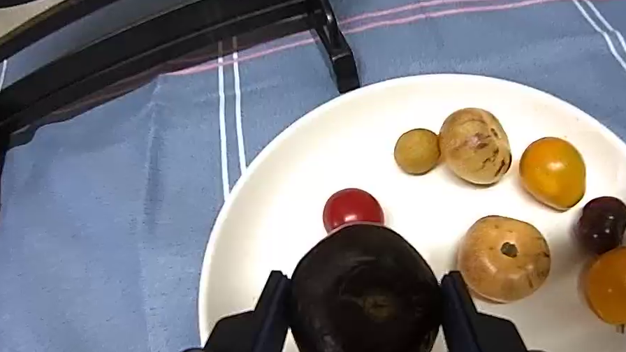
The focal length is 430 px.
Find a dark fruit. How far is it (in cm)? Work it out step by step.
Location: (365, 296)
Edges: (293, 335), (434, 275)
Size in the image = √((434 − 293)² + (335 − 275)²) = 153 px
Actual size ≈ 4.2 cm
Depth = focal length × actual size ÷ size in the image = 430 × 4.2 ÷ 153 = 11.8 cm
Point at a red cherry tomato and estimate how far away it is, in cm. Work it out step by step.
Location: (349, 204)
Edges: (323, 212), (379, 203)
Size in the image = √((379 − 323)² + (212 − 203)²) = 57 px
Actual size ≈ 2.9 cm
Depth = focal length × actual size ÷ size in the image = 430 × 2.9 ÷ 57 = 21.9 cm
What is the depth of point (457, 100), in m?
0.259
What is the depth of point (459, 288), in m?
0.109
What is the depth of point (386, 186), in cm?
25.0
